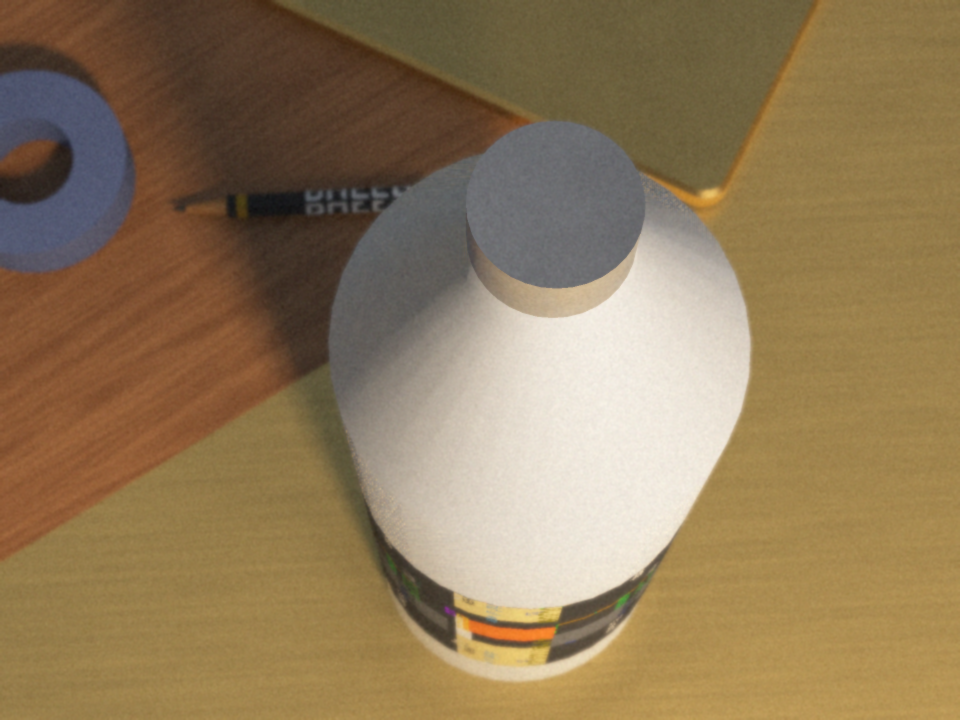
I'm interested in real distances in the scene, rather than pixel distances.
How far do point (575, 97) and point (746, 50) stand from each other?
63 millimetres

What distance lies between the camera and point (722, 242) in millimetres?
632

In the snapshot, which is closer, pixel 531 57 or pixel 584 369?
pixel 584 369

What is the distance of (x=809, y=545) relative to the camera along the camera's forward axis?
0.602 metres

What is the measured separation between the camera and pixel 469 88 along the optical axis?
63.7 cm

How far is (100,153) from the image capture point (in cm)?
62.0

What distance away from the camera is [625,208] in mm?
303

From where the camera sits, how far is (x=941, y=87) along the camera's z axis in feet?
2.130

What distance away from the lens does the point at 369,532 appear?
23.73 inches

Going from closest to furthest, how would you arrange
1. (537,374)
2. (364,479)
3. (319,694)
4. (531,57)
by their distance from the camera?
(537,374)
(364,479)
(319,694)
(531,57)

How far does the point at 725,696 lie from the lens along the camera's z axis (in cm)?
58.8

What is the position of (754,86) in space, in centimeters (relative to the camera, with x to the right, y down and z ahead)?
(9.6, -9.6, 63.6)

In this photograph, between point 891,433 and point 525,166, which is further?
point 891,433

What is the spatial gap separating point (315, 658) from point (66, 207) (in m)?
0.173

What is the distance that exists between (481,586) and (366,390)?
0.076 meters

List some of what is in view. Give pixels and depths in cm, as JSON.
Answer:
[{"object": "bottle", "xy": [534, 393], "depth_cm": 33.3}]

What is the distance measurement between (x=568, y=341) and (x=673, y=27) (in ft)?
1.123

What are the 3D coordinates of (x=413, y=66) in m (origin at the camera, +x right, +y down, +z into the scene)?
(-0.023, -0.103, 0.640)
